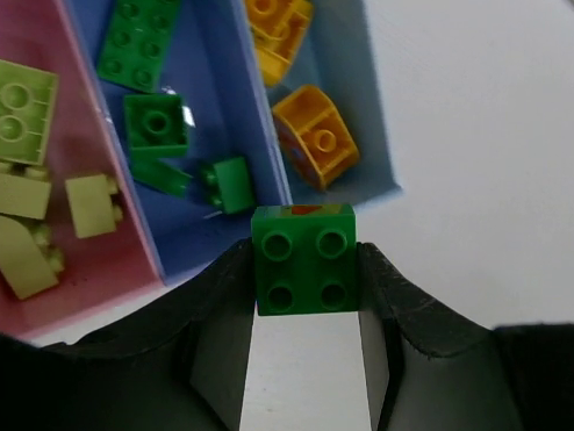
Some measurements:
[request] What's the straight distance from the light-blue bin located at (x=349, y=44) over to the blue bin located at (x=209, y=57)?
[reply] 8.5 cm
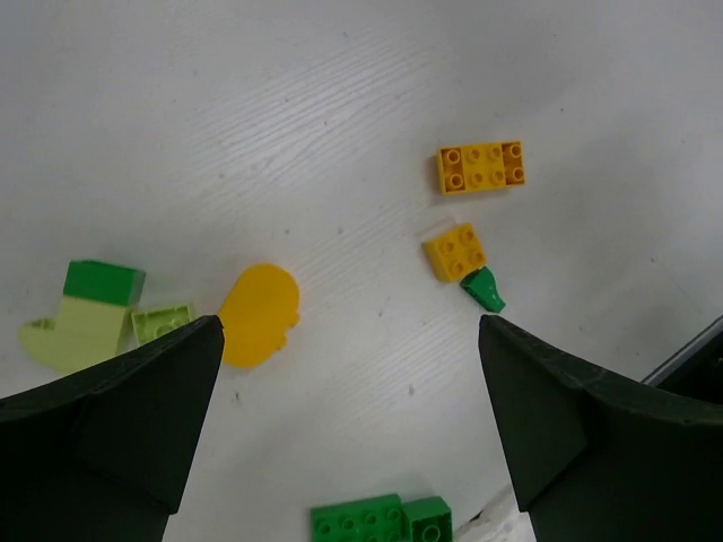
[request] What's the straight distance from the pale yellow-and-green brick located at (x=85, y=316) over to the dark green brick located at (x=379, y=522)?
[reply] 22.8 cm
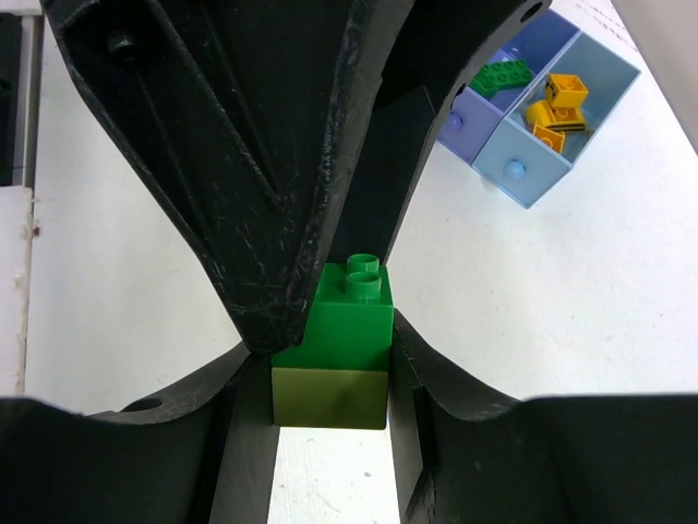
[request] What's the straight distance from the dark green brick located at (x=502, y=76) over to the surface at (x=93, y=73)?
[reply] 48.6 cm
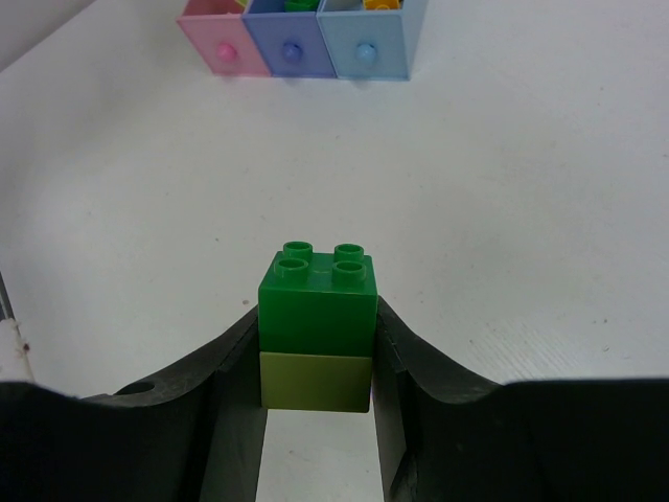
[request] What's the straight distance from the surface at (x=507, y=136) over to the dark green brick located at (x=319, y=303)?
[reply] 30.0 cm
